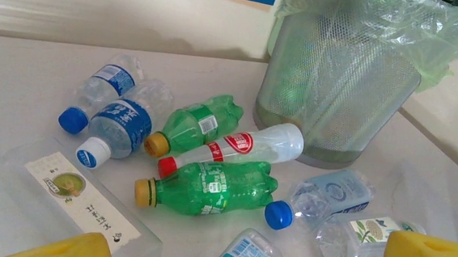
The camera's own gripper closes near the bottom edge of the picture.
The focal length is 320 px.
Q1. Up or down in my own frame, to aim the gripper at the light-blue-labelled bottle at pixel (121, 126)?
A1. down

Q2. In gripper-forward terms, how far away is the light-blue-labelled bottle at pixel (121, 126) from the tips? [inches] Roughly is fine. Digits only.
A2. 10

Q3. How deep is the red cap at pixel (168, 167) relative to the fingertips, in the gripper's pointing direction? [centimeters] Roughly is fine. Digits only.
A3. 25

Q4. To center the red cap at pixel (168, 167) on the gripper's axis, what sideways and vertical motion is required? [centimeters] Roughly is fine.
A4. left: 9 / down: 13

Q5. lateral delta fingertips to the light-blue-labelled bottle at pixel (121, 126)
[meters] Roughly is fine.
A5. left: 0.14

